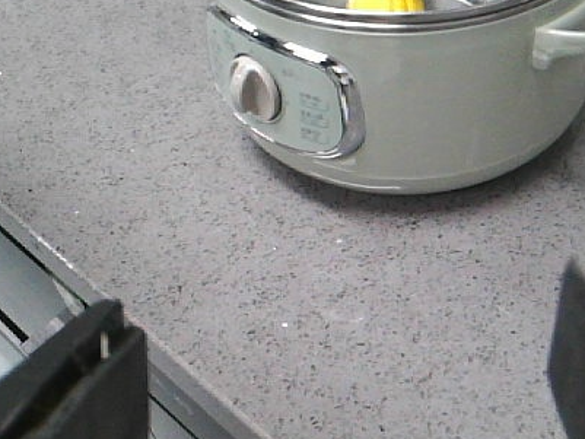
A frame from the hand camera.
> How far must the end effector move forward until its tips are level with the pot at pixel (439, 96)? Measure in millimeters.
258mm
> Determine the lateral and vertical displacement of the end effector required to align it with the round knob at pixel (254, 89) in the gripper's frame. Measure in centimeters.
left by 4.7cm / down by 3.8cm
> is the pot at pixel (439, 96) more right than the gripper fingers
yes
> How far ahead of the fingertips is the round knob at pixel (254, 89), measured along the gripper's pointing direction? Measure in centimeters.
28.8cm
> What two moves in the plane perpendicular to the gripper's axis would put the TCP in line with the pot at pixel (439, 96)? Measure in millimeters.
right by 52mm / down by 33mm
